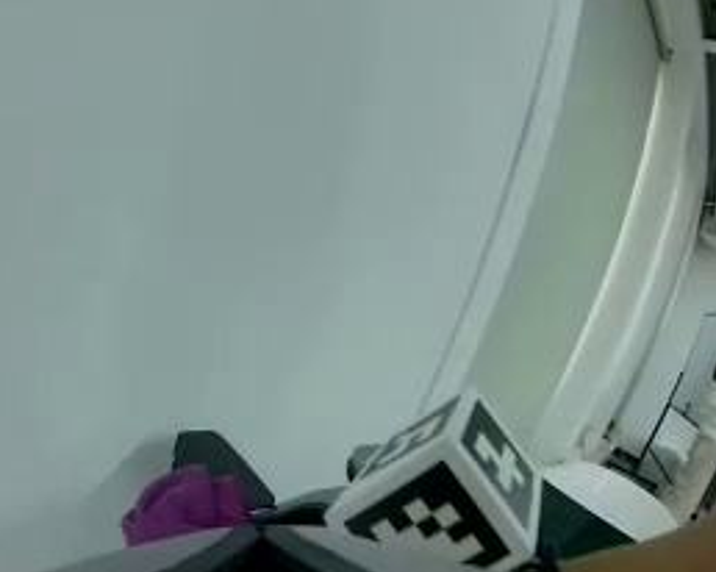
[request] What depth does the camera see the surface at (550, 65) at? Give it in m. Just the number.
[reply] 0.622
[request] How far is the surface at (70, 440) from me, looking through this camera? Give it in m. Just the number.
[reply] 0.271
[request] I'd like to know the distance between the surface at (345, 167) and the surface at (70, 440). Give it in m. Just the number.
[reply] 0.344
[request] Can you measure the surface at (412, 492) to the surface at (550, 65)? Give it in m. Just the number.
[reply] 0.690
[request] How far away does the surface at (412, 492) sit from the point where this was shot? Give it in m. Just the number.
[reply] 0.157
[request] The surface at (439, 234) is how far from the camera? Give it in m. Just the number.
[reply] 0.534
